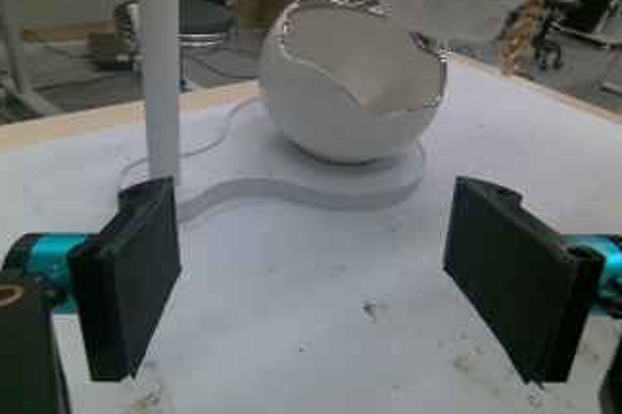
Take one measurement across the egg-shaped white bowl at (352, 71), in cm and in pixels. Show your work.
True size ≈ 12.5 cm
Opposite edges: (270, 26), (417, 135)
Apparent size = √((417 - 270)² + (135 - 26)²) = 183 px
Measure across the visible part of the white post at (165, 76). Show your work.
True size ≈ 1.9 cm
Opposite edges: (142, 76), (179, 76)
Apparent size = 179 - 142 = 37 px
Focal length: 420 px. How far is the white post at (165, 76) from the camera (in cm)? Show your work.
Depth = focal length × true size / apparent size = 420 × 1.9 / 37 = 21.6 cm
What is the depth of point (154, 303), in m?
0.091
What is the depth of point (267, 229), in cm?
26.7
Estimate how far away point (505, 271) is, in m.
0.086
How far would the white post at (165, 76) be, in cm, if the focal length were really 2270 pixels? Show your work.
Depth = focal length × true size / apparent size = 2270 × 1.9 / 37 = 116.6 cm
